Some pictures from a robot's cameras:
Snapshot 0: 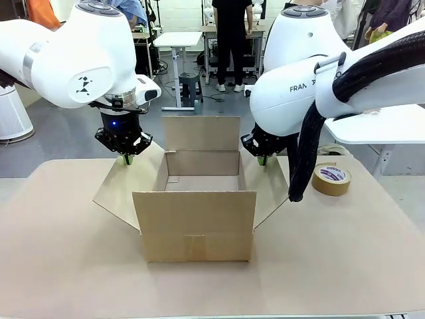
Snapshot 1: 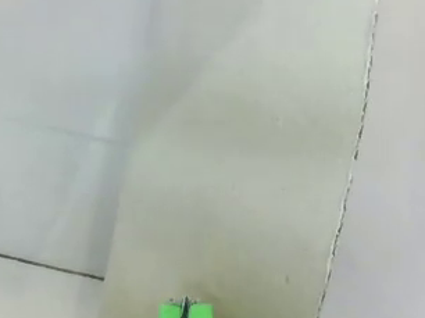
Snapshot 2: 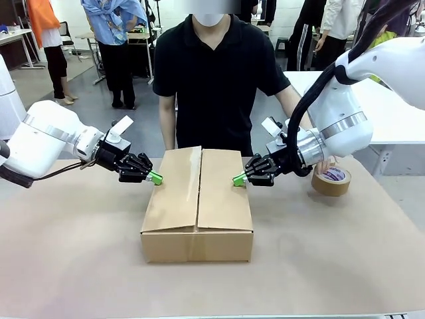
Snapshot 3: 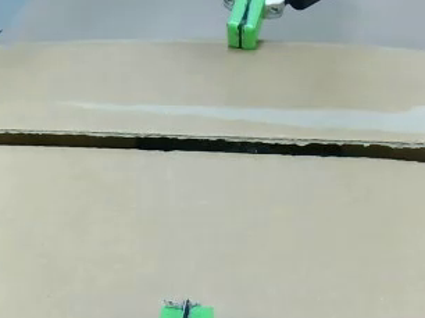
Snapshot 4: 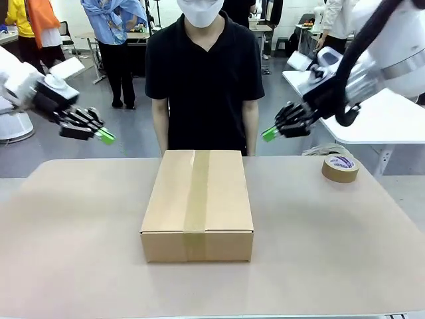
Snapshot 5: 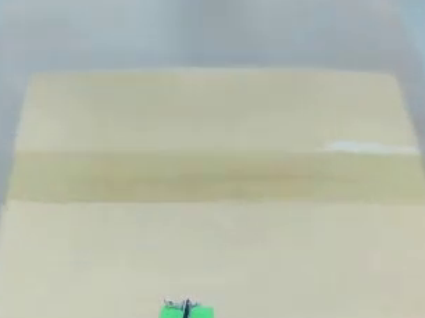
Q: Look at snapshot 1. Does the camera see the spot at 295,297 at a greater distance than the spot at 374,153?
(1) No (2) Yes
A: 1
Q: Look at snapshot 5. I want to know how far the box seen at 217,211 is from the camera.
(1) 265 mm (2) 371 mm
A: 2
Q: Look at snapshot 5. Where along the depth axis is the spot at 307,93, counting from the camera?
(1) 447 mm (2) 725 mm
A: 1
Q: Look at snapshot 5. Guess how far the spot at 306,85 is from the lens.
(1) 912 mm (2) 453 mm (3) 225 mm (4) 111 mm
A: 2
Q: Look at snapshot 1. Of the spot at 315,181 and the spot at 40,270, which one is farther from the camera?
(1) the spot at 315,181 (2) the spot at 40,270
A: 2
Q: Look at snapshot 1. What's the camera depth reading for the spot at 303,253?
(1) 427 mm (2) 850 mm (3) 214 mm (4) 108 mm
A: 3
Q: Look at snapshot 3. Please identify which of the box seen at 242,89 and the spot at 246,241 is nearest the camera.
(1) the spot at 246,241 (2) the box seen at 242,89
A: 1
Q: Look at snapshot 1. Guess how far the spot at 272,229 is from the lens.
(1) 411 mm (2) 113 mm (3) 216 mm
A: 3
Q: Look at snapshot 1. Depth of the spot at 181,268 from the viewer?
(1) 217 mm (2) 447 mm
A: 1
